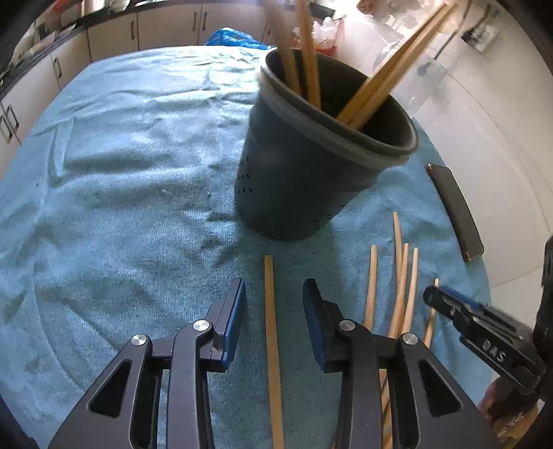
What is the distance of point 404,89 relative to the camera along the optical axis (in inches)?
10.49

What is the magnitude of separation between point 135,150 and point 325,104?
0.156m

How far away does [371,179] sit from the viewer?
0.286 ft

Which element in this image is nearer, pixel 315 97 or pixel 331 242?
pixel 315 97

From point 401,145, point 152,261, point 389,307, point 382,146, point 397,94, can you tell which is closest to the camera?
point 382,146

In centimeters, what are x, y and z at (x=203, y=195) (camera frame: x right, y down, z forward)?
(-5.1, -2.5, 14.6)

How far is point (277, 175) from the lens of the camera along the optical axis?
93 mm

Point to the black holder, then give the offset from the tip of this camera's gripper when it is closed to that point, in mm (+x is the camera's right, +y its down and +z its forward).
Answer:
(311, 179), offset (16, -56, -44)

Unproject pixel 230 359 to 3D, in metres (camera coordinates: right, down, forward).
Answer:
(-0.017, 0.050, 0.070)

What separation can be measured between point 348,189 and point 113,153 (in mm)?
190

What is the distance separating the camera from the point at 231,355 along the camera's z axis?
2.86 inches

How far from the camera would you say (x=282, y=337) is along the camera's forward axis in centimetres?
12.1

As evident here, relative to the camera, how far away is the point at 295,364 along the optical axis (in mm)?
115

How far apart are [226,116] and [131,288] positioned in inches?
6.94

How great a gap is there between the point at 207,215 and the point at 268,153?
72mm

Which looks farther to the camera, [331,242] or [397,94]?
[397,94]

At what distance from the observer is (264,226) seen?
13.5cm

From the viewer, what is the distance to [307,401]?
0.343 feet
